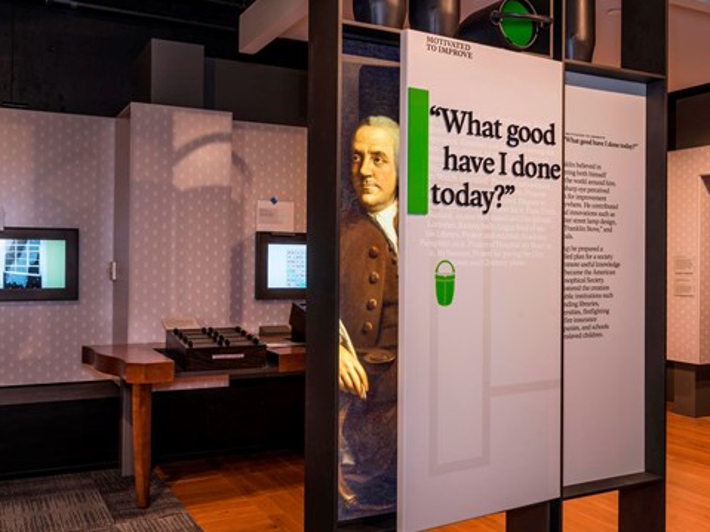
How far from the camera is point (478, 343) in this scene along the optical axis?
2.37 metres

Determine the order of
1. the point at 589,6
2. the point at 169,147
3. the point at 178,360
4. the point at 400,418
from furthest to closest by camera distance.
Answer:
1. the point at 169,147
2. the point at 178,360
3. the point at 589,6
4. the point at 400,418

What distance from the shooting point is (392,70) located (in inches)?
92.4

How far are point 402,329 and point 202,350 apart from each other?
85.2 inches

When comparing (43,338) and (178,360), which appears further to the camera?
(43,338)

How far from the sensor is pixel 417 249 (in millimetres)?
2221

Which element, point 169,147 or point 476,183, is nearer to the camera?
point 476,183

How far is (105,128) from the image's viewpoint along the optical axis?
5461 millimetres

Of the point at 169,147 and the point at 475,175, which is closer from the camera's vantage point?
the point at 475,175

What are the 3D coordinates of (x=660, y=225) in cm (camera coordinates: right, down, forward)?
(118, -16, 283)

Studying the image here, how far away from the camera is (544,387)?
253 cm

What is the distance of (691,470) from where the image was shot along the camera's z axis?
16.6 feet

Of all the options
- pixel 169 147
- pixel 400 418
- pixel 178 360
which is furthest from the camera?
pixel 169 147

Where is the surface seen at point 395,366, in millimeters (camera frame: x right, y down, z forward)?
(130, 326, 2399)

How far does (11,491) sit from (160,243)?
1.74 metres

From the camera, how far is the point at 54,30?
572 centimetres

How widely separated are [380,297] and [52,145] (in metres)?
3.80

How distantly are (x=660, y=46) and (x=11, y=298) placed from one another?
4.35 metres

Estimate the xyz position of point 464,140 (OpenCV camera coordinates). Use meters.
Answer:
(0.35, -0.40, 2.32)

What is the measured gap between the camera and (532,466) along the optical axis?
2518 mm

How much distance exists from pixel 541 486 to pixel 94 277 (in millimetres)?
3871

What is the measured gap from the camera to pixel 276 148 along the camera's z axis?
5.76 meters

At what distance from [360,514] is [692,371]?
549 cm
